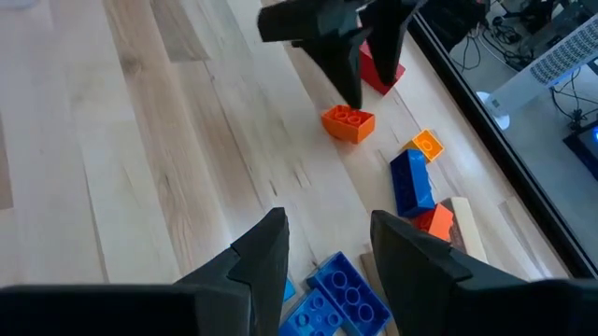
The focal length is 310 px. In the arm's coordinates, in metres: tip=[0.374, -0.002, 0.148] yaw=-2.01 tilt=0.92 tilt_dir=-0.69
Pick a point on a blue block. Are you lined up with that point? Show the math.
Blue block: at (337, 279)
Going straight down, the gripper lands at: (255, 287)
Gap right in the image ≈ 0.063 m
Gap up in the image ≈ 0.007 m
Image right, in the arm's axes = (cos(yaw), sin(yaw)) = (cos(-2.01), sin(-2.01)) = (-0.425, -0.905)
Image up, in the arm's axes = (-sin(yaw), cos(yaw)) = (0.905, -0.425)
Move = gap right × image right + gap up × image up = 0.063 × (-0.425, -0.905) + 0.007 × (0.905, -0.425) = (-0.020, -0.060) m
Goal = tip + move = (0.374, -0.002) + (-0.020, -0.060) = (0.354, -0.062) m
Length of the move = √((-0.020)² + (-0.060)²) = 0.063 m
Lined up (within 0.02 m)? 0.063 ≥ 0.02, so no
